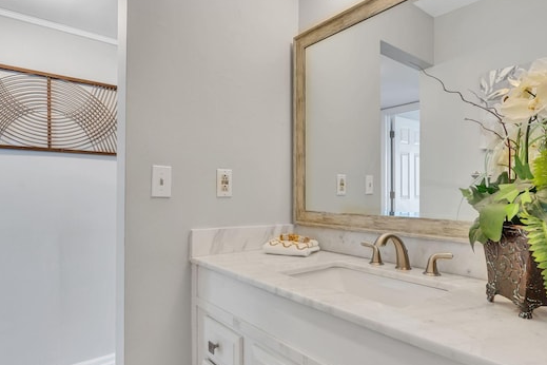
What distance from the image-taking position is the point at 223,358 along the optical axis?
3.78 feet

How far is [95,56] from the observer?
2.50 m

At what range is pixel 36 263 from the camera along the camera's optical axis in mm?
2200

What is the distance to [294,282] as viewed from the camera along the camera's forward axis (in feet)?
3.25

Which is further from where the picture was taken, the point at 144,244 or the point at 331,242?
the point at 331,242

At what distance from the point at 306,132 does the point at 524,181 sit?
102cm

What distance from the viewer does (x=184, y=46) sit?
140 centimetres

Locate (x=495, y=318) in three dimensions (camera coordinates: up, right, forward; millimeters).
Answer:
(-268, 440, 693)

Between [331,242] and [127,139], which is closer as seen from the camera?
[127,139]

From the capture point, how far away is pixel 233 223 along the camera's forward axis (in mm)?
1501

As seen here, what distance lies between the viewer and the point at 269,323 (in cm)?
97

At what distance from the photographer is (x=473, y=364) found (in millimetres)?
531

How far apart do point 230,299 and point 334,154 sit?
75 centimetres

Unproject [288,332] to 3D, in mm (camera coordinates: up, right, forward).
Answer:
(-383, 38, 906)

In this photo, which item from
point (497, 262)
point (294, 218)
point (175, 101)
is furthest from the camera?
point (294, 218)

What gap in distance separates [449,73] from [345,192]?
583 millimetres

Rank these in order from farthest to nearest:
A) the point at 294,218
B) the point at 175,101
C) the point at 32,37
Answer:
the point at 32,37
the point at 294,218
the point at 175,101

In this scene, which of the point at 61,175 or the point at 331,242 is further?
the point at 61,175

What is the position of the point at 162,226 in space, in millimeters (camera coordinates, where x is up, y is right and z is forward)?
(-161, -403, 1323)

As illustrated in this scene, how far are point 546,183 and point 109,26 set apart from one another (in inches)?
99.2

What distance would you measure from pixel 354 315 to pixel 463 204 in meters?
0.59

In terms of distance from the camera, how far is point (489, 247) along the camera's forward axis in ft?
2.54

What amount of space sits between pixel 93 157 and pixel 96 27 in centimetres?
84
